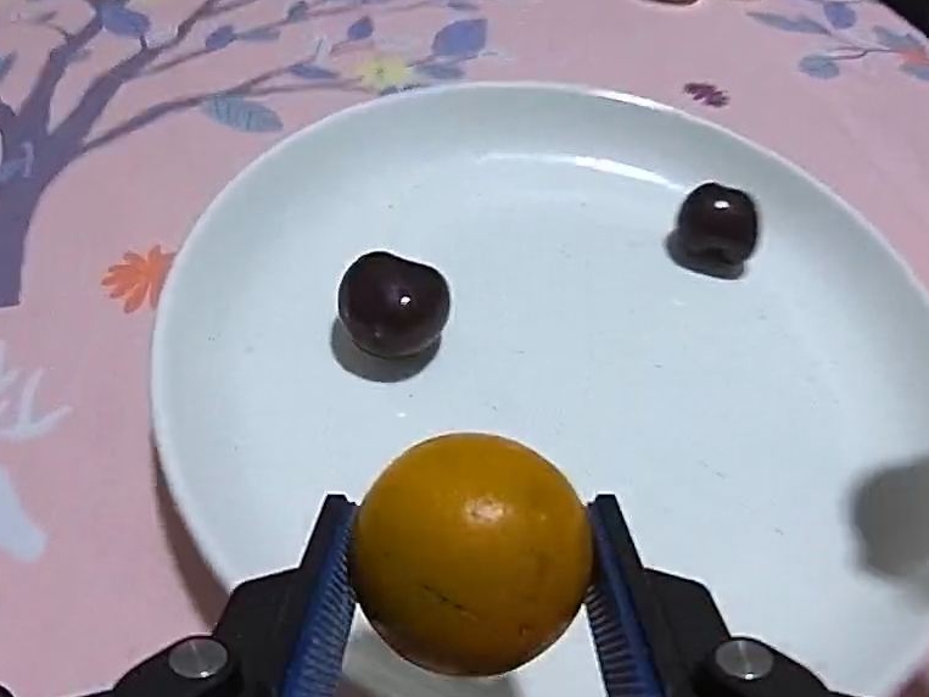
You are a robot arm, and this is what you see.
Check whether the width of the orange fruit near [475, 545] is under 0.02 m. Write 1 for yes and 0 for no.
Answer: 0
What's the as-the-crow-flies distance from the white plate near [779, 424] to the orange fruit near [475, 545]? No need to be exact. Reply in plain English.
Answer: Around 0.17 m.
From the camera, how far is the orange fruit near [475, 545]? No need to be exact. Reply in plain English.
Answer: It's roughly 0.10 m from the lens.
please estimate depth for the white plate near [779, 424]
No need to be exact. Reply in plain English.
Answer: I'd estimate 0.23 m.
